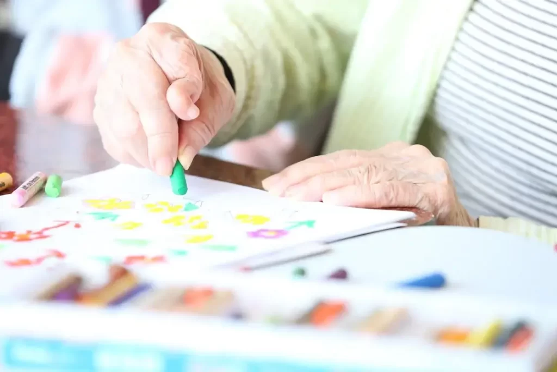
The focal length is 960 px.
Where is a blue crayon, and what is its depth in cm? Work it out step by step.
Pixel: (426, 281)
Edge pixels: (398, 285), (444, 279)
Apparent size = sqrt((444 - 398)^2 + (285 - 279)^2) = 46 px
Physical size: about 2.6 cm
Depth = focal length * physical size / apparent size = 960 * 2.6 / 46 = 54.3 cm
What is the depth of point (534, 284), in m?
0.570
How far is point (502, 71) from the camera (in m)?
0.870
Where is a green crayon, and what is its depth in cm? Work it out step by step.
Pixel: (179, 180)
Edge pixels: (177, 160), (180, 194)
Apparent size = sqrt((180 - 177)^2 + (194 - 160)^2) = 34 px
Physical size: about 2.5 cm
Depth = focal length * physical size / apparent size = 960 * 2.5 / 34 = 70.6 cm
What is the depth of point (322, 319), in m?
0.459
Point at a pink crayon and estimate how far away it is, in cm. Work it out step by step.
Pixel: (28, 189)
Edge pixels: (12, 205), (44, 173)
Apparent size = sqrt((44 - 12)^2 + (205 - 173)^2) = 45 px
Physical size: about 3.2 cm
Depth = focal length * physical size / apparent size = 960 * 3.2 / 45 = 68.3 cm
